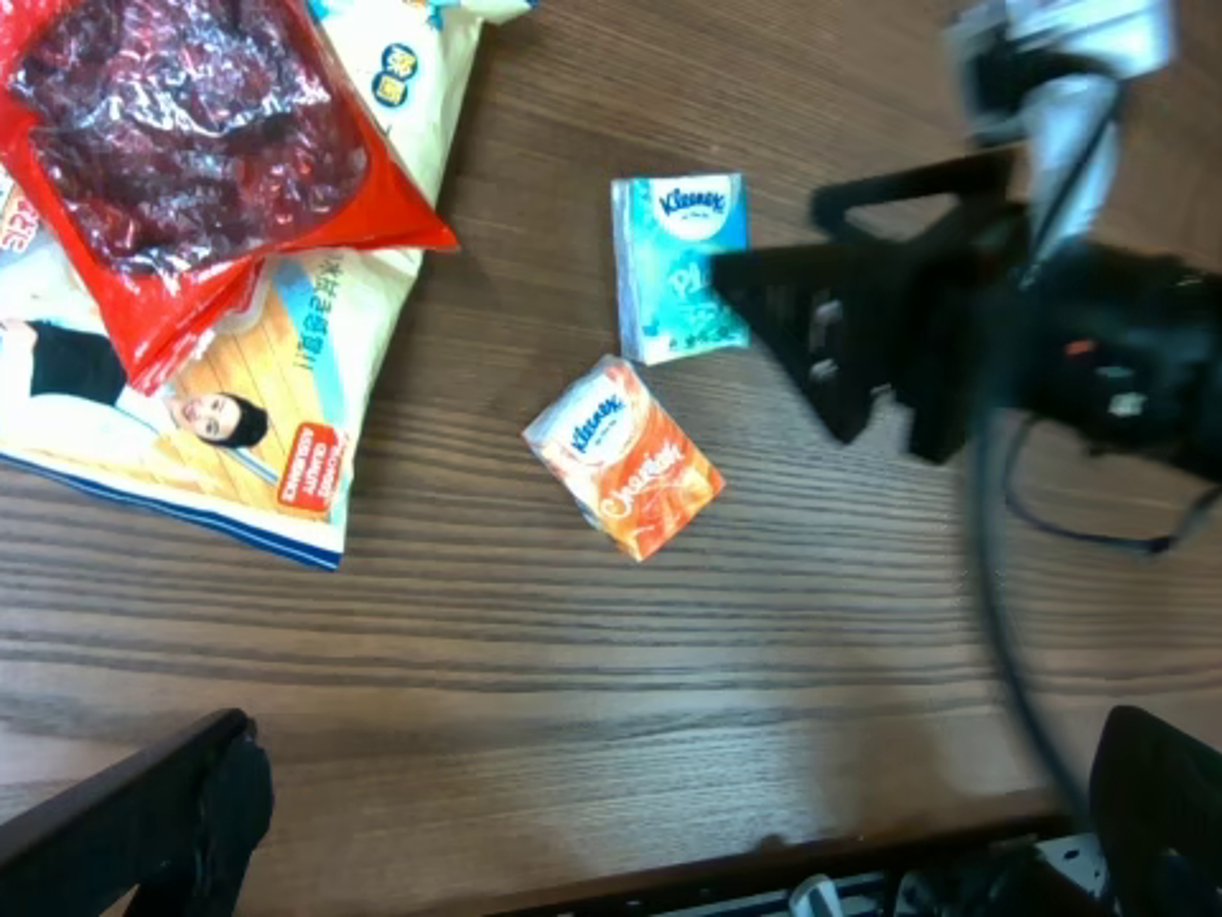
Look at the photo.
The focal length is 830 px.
(1) If the gripper traveled in a straight line from the camera to each object, which trip would be shorter, the orange Kleenex pack or the red pouch? Return JSON.
Solution: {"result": "the red pouch"}
(2) Project the centers of the red pouch and the orange Kleenex pack onto the image's horizontal axis. Which end of the resulting interval, right or left, comes from the red pouch? Return JSON.
Solution: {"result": "left"}
(3) In standard image coordinates, where y grows downward, which of the red pouch or the orange Kleenex pack has the larger y value? Return JSON.
Solution: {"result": "the orange Kleenex pack"}
(4) Is it true that the red pouch is anywhere but the left half of the image? Return JSON.
Solution: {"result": "no"}
